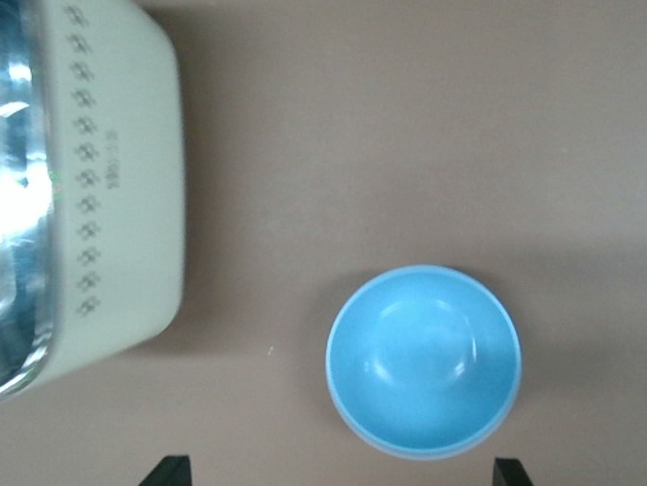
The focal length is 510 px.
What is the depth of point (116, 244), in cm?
29.0
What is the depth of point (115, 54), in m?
0.285
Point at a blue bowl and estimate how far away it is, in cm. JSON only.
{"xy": [424, 355], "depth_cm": 39.6}
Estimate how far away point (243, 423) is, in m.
0.423
